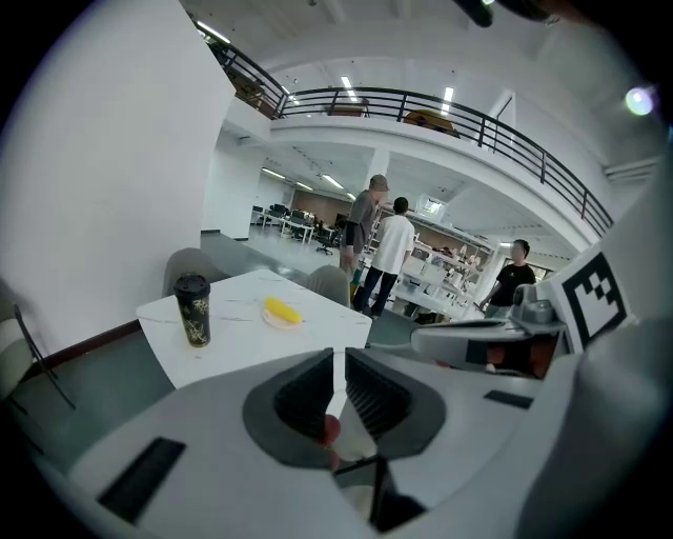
Kindly provide the distance between the surface at (340, 124) and the surface at (425, 234).
A. 2.15 metres
B. 3.73 metres
B
Kindly provide the distance between the surface at (332, 268) and the surface at (303, 206).
A. 4.88 metres
B. 8.02 metres
A
Kindly provide the distance between the surface at (384, 173) and the surface at (325, 143).
A. 0.58 metres
B. 1.26 metres
B
please estimate depth for the surface at (332, 268)
A. 1.20 metres
B. 0.65 metres
A
Depth of the surface at (340, 124) from the viewer?
A. 3.87 metres
B. 2.03 metres
B
Depth to the surface at (303, 206), please.
A. 3.75 metres
B. 5.37 metres
B
Is the surface at (325, 143) less than 5 metres from the camera?
A. Yes
B. No
A
Report the depth value at the surface at (425, 234).
A. 4.38 metres
B. 7.93 metres
A
